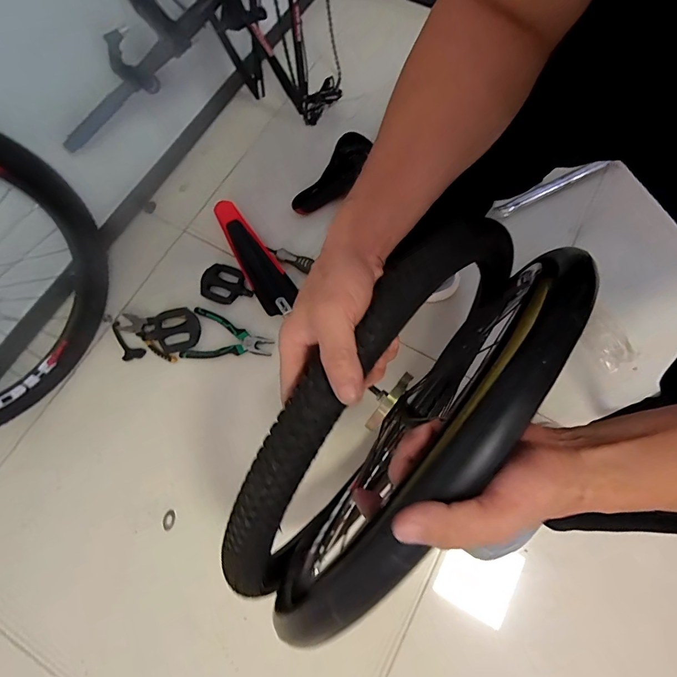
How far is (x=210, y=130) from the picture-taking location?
3.317 ft

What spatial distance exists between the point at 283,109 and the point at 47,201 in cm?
61.7

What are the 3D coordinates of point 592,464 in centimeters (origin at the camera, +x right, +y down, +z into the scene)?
(16.6, 8.2, 26.1)

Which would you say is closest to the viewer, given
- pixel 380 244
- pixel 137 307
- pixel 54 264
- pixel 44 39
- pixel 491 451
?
pixel 491 451

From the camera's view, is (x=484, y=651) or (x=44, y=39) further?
(x=484, y=651)

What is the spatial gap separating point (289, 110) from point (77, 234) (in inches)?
23.84

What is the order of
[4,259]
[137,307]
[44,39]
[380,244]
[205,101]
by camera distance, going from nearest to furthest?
[380,244] < [44,39] < [4,259] < [137,307] < [205,101]

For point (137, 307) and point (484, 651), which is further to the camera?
point (137, 307)

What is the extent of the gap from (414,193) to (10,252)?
2.213 feet

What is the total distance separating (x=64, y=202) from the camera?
0.741 meters

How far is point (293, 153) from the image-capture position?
1.008 m

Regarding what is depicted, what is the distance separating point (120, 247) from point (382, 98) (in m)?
0.726

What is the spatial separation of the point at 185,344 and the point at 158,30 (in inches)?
21.18

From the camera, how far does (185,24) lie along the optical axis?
65.0 centimetres

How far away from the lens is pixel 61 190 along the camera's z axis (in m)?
0.723

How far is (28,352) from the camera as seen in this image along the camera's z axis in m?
0.784

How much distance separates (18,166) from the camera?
62.9cm

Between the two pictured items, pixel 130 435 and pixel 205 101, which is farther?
pixel 205 101

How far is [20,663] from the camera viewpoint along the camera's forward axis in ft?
2.386

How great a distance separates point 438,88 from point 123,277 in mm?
803

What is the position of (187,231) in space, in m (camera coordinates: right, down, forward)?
(-0.352, -0.251, 0.936)

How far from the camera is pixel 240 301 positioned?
0.859m

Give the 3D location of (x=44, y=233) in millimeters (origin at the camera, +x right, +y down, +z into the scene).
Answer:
(-501, -179, 682)
